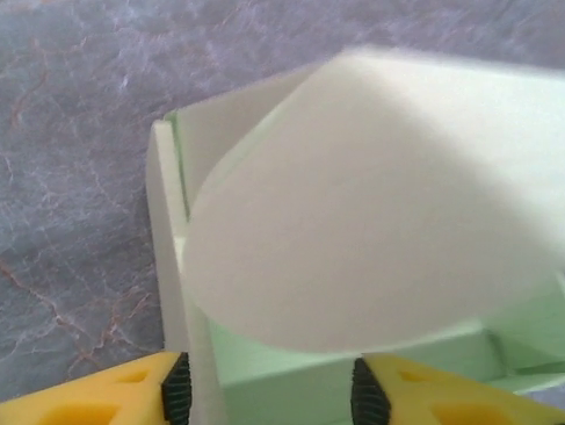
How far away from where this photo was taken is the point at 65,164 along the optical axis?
16.7 cm

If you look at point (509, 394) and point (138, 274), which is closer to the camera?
point (509, 394)

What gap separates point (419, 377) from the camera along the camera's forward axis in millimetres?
79

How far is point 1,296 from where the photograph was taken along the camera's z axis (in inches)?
5.53

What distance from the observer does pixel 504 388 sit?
0.597 feet

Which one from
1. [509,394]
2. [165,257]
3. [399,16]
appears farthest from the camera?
[399,16]

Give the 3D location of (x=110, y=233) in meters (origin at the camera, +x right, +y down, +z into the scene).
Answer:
(-0.062, 0.008, 0.162)

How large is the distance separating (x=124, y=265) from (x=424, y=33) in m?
0.244

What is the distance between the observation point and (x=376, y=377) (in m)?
0.078

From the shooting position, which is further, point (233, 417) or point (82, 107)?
point (82, 107)

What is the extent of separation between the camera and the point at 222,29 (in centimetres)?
22.8

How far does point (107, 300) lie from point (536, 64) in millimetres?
338

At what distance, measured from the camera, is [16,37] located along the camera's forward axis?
18.1 centimetres

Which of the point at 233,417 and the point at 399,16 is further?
the point at 399,16

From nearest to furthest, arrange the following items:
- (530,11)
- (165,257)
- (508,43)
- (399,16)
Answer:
(165,257) → (399,16) → (508,43) → (530,11)

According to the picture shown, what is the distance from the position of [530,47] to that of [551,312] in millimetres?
244

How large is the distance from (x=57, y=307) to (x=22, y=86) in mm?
89

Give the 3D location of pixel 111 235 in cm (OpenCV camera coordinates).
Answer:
(-6.2, 0.8, 16.3)

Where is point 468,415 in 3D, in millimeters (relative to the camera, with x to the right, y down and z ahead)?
(29, 31, 71)

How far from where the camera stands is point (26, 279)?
145 mm

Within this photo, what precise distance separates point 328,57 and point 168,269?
0.533ft

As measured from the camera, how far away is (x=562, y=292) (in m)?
0.179

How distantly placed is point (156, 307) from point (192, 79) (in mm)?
106
